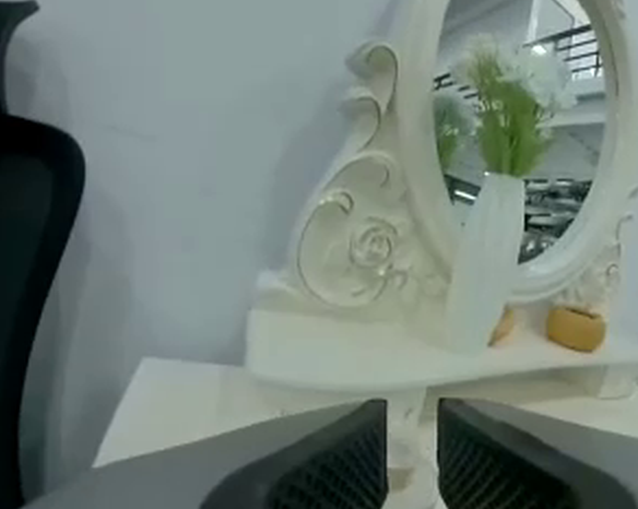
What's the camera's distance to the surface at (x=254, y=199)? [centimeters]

Estimated at 43.4 centimeters.

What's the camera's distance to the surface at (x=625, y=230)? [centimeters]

Estimated at 47.7 centimeters.

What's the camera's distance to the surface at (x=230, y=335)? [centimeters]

Estimated at 46.1 centimeters.

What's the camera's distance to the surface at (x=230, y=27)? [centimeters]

Estimated at 38.9 centimeters.

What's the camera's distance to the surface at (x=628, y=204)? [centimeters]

Estimated at 46.1 centimeters.

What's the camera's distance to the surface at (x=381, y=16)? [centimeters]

Estimated at 39.6 centimeters.

